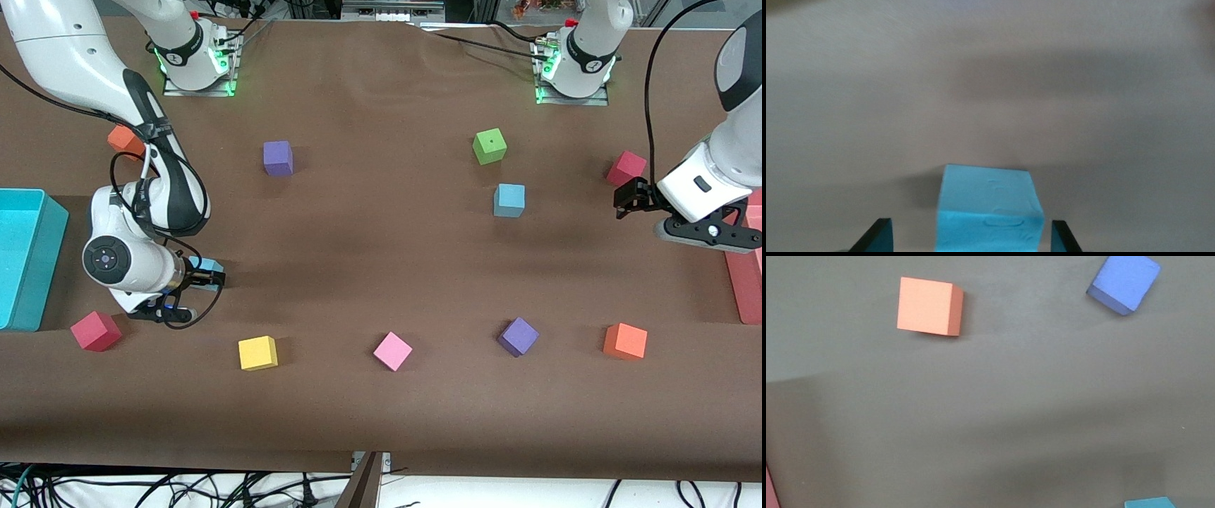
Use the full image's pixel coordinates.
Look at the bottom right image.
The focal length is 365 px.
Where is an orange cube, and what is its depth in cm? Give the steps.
Position in the image: (929, 306)
Edge pixels: (926, 333), (933, 280)
Size in pixels = √((933 - 926)² + (333 - 280)²) = 53 px
Actual size ≈ 6.1 cm
Depth = focal length × actual size / size in pixels = 365 × 6.1 / 53 = 42.0 cm
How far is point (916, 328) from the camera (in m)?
0.42
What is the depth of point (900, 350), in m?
0.49
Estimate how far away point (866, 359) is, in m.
0.49
